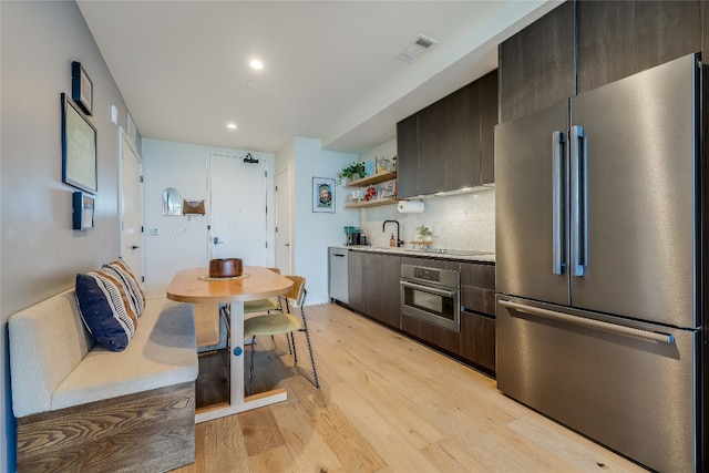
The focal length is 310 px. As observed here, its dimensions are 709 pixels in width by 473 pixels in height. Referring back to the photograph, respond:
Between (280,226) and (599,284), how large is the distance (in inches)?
180

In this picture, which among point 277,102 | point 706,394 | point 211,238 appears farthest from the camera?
point 211,238

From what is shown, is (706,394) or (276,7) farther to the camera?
(276,7)

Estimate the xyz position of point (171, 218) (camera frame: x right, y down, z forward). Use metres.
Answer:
(-2.89, -0.28, 4.95)

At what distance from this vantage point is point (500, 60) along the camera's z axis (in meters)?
2.15

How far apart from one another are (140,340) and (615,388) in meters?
2.50

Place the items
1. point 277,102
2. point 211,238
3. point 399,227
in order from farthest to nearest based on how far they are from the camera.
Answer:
point 211,238 → point 399,227 → point 277,102

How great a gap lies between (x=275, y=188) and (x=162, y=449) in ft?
15.2

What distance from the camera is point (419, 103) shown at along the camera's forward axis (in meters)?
3.18

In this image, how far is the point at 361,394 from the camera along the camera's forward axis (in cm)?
210

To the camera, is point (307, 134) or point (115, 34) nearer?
point (115, 34)

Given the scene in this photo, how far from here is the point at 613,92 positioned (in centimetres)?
152

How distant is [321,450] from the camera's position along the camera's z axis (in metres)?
1.57

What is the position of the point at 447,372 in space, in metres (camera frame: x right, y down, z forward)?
(0.71, 1.05, 2.42)

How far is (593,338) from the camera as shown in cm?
160

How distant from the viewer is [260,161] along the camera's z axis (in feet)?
18.3

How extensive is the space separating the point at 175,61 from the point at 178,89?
0.58 m

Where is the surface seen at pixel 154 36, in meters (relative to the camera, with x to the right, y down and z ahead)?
(-1.49, -1.49, 2.33)

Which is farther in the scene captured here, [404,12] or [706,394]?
[404,12]

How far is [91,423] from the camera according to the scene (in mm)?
1300

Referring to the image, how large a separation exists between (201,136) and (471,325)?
4540 mm

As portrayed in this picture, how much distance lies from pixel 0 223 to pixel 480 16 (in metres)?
2.76

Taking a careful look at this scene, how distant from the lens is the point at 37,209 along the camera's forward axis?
1479 millimetres
